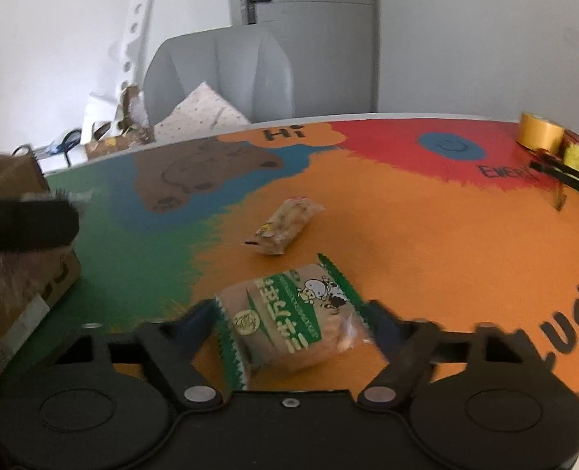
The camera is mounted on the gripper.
Q: Where along the depth axis is the colourful mat at <426, 229>, counting from the camera?
A: 221 mm.
Q: Say which is more distant from the camera: the small beige snack packet at <286, 227> or the green-and-white bread packet at <294, 315>.
A: The small beige snack packet.
Q: distance from camera to pixel <453, 101>?
A: 1067 mm.
Q: Is pixel <212, 236> at less than 440 mm from the camera? Yes or no?
A: Yes.
Q: How much distance lies between the small beige snack packet at <286, 227> and the colourful mat at <426, 229>, point to point?
A: 108 mm.
Q: Depth of pixel <110, 409> from the viewer?
A: 46 mm.
Q: is pixel <60, 327> more distant from the lens than pixel <439, 56>
Yes or no?
A: No.
